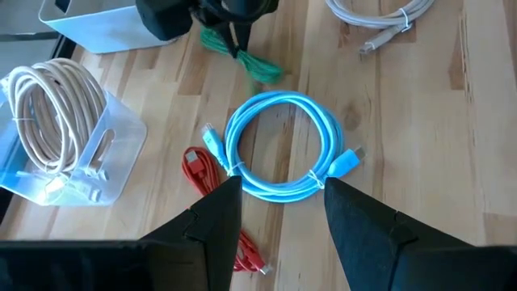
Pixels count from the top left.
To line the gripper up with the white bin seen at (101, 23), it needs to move 0.235 metres left.
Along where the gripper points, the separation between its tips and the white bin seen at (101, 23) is 0.305 metres.
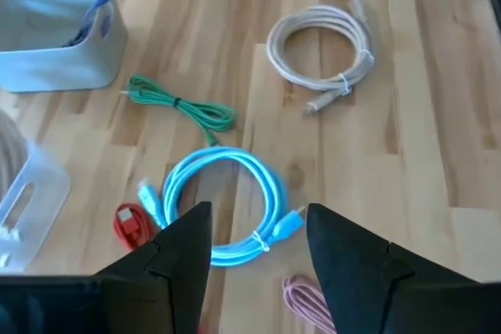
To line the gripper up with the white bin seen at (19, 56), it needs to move 0.271 metres left.
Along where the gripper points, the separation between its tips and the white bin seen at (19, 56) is 0.290 metres.
